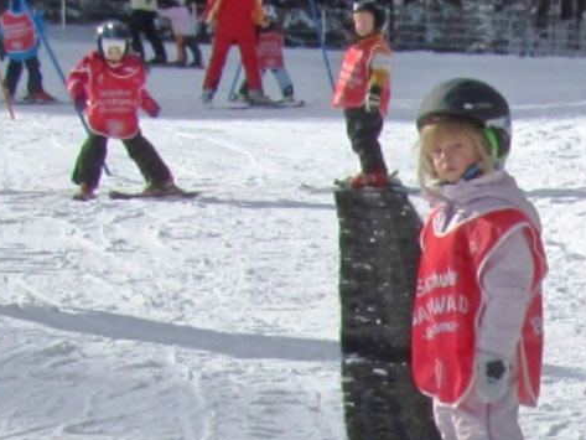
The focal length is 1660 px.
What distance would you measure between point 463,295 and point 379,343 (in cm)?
291

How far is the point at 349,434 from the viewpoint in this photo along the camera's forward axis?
513 cm

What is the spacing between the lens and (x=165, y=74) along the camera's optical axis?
71.5ft

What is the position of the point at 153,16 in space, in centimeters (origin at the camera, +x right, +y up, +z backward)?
(-181, 273, -2294)

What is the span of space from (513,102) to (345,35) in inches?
707

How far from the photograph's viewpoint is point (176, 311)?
713cm

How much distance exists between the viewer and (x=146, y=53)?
83.9ft

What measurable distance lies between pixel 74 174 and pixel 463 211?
7.08 metres

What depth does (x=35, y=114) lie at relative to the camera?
16.5 m

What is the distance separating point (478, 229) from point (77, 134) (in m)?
11.4

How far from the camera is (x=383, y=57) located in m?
10.5

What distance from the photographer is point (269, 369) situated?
236 inches

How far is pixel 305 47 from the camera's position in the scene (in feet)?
108

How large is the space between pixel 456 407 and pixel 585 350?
2.75 m

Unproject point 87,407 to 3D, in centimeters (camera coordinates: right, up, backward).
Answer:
(-63, -59, -544)

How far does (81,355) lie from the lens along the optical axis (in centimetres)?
622

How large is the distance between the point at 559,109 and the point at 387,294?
9.06 metres

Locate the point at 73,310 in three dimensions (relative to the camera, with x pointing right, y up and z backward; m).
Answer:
(-0.87, -0.37, -7.12)
